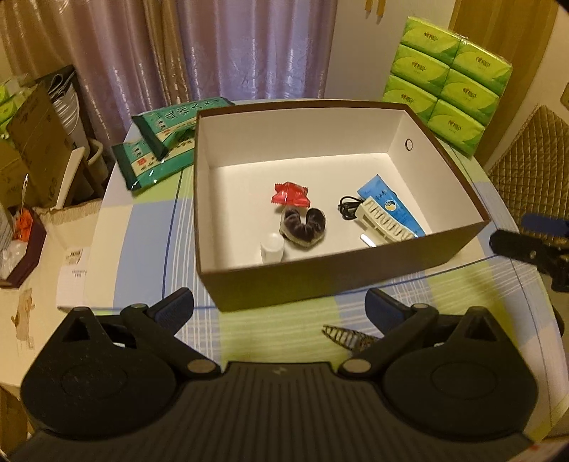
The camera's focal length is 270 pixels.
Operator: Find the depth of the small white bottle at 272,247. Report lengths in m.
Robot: 0.306 m
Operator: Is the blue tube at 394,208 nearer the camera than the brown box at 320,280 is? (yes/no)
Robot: no
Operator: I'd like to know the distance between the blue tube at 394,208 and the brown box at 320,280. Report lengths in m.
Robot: 0.182 m
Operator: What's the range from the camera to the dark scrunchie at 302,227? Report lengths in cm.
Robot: 32.8 cm
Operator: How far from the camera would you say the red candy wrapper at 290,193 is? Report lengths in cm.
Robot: 36.2 cm
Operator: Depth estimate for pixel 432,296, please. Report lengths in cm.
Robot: 32.6 cm
